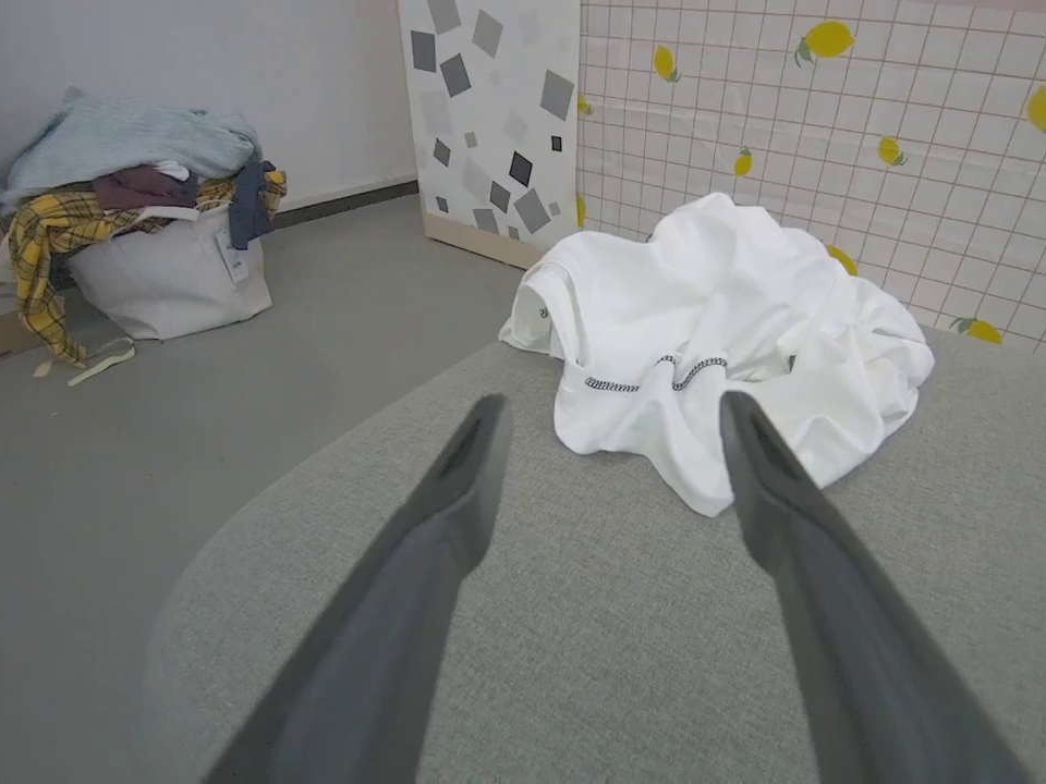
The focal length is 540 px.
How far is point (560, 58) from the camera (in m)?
1.09
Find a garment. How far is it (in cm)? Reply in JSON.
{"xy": [677, 317], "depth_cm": 36.1}
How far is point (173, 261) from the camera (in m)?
1.06
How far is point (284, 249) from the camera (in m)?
1.56
